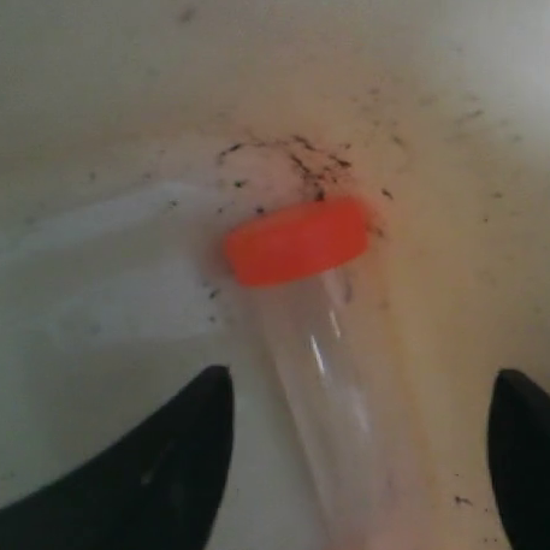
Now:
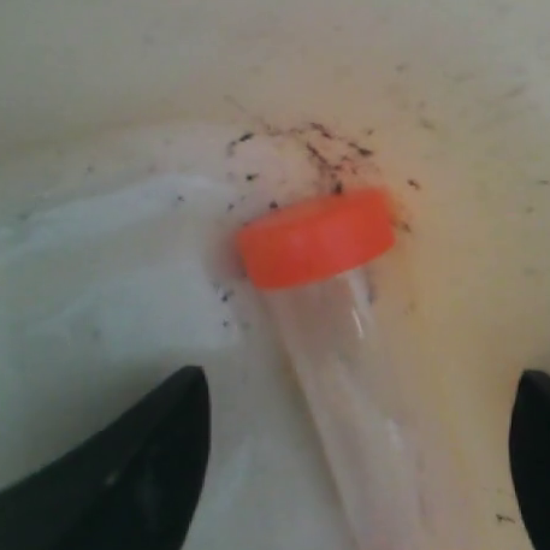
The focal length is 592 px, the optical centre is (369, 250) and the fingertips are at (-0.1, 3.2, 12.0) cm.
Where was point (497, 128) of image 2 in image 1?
[456, 148]
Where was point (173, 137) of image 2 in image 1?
[168, 148]
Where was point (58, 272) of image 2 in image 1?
[61, 271]
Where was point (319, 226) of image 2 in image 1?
[301, 230]
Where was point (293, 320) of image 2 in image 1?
[273, 316]
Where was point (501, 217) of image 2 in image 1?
[461, 225]
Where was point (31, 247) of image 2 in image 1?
[34, 249]
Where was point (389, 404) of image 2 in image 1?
[361, 398]
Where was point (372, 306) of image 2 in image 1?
[348, 304]
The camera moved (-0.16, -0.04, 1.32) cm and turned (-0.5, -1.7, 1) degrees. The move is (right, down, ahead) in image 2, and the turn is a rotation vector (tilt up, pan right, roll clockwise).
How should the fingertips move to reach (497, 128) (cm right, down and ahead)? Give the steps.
In image 1: (456, 148)
Lens distortion: small
Corrected for the turn = (456, 148) rotated by (0.5, 1.7, -1) degrees = (472, 141)
Disparity in x = 472 − 497 = -25 px
Pixels from centre = 472 − 369 = 103 px
Depth = (focal length × move right − pixels from centre × move ahead) / disparity = (592 × (-0.16) − 103 × 1.32) / (-25) = (-94.72 − 135.96) / (-25) = -230.68 / (-25) = 9.2 cm
Right of the camera = (x − centre x) × depth / focal length = (497 − 369) × 9.2 / 592 = 2.0 cm
Down from the camera = (y − centre y) × depth / focal length = (128 − 250) × 9.2 / 592 = -1.9 cm
Offset = (right, down, depth) − fingertips = (2.0, -1.9, 9.2) − (-0.1, 3.2, 12.0) = (2.1, -5.1, -2.8) cm
Would closing now pinch that exact spot? no
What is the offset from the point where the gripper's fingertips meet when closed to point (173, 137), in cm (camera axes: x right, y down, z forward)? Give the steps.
In image 1: (168, 148)
Lens distortion: small
Corrected for the turn = (168, 148) rotated by (0.5, 1.7, -1) degrees = (185, 147)
Disparity in x = 185 − 173 = 12 px
Pixels from centre = 185 − 369 = -184 px
Depth = (focal length × move right − pixels from centre × move ahead) / disparity = (592 × (-0.16) − (-184) × 1.32) / 12 = (-94.72 − (-242.88)) / 12 = 148.16 / 12 = 12.3 cm
Right of the camera = (x − centre x) × depth / focal length = (173 − 369) × 12.3 / 592 = -4.1 cm
Down from the camera = (y − centre y) × depth / focal length = (137 − 250) × 12.3 / 592 = -2.3 cm
Offset = (right, down, depth) − fingertips = (-4.1, -2.3, 12.3) − (-0.1, 3.2, 12.0) = (-4.0, -5.5, 0.3) cm
Would closing now pinch that exact spot? no
